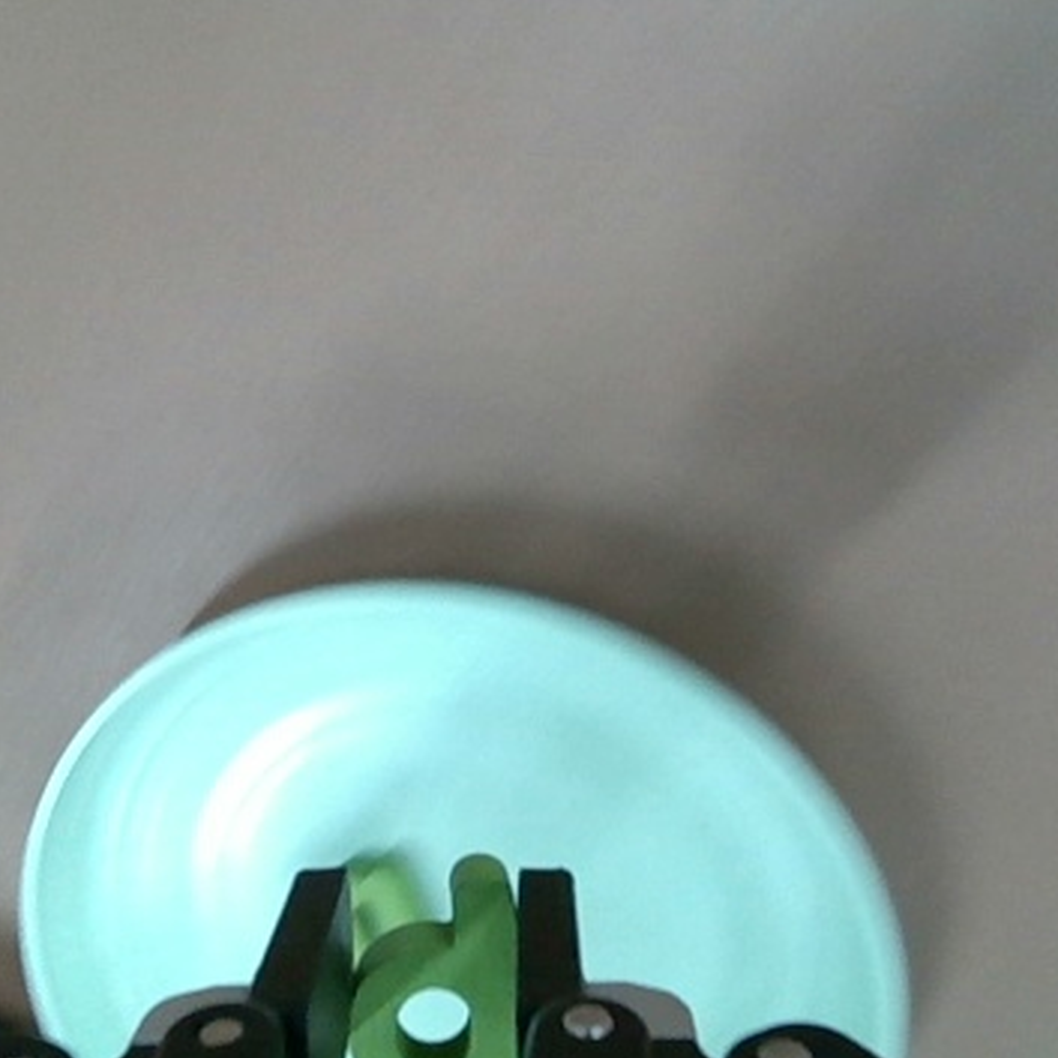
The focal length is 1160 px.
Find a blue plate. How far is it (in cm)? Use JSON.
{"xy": [427, 723], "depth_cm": 26.0}
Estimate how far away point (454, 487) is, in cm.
24.7
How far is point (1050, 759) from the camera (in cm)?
24.5
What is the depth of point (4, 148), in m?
0.240
